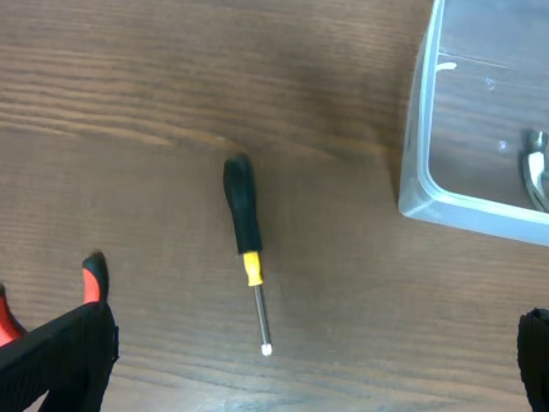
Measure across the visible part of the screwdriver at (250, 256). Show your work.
True size ≈ 15.0 cm
Edges: (234, 157), (267, 355)
Size in the image = sqrt((267 - 234)^2 + (355 - 157)^2) = 201 px
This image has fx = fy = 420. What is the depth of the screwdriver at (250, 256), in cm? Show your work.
Distance from the camera = focal length * true size / size in the image = 420 * 15.0 / 201 = 31.3 cm
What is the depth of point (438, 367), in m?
0.30
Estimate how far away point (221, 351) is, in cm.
29.8
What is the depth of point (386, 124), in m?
0.36
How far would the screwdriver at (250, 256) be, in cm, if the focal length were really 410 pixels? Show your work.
Distance from the camera = focal length * true size / size in the image = 410 * 15.0 / 201 = 30.6 cm
